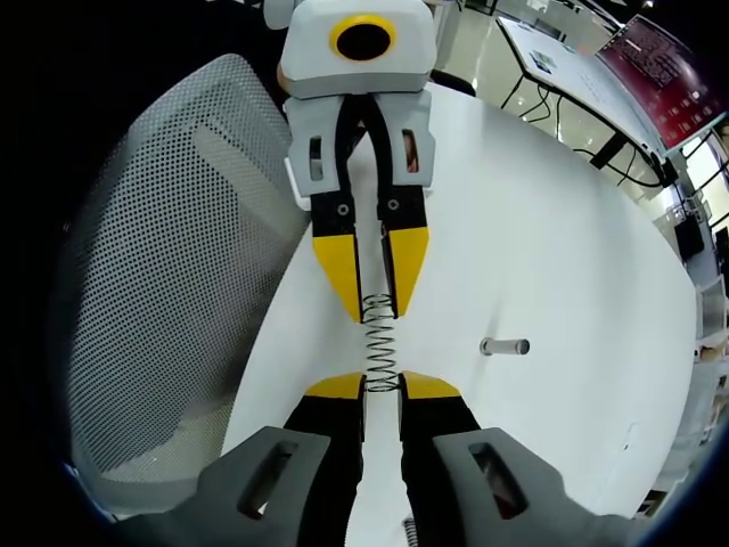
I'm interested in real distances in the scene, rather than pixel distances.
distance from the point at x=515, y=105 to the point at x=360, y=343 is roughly two hundred eight centimetres
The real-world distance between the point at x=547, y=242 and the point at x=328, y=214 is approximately twenty-five centimetres.
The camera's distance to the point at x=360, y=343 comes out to nineteen centimetres.
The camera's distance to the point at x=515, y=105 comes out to one hundred thirty-one centimetres.
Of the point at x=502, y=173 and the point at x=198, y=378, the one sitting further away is the point at x=502, y=173.
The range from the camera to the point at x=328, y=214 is eleven centimetres.
